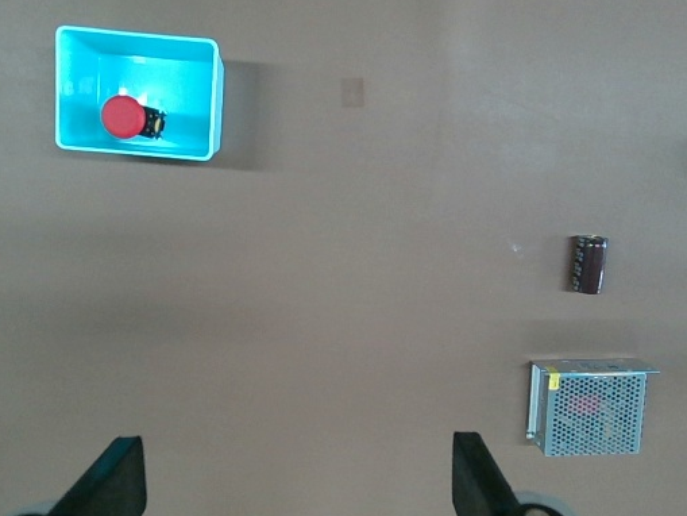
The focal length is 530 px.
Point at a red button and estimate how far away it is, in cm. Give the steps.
Position in the image: (122, 111)
Edge pixels: (101, 117), (145, 117)
Size in the image = 145 - 101 = 44 px
Physical size ≈ 3.9 cm
Depth = focal length · physical size / size in the image = 530 · 3.9 / 44 = 47.0 cm
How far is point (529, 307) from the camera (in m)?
0.591
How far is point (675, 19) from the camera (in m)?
0.541
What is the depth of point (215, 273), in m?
0.573
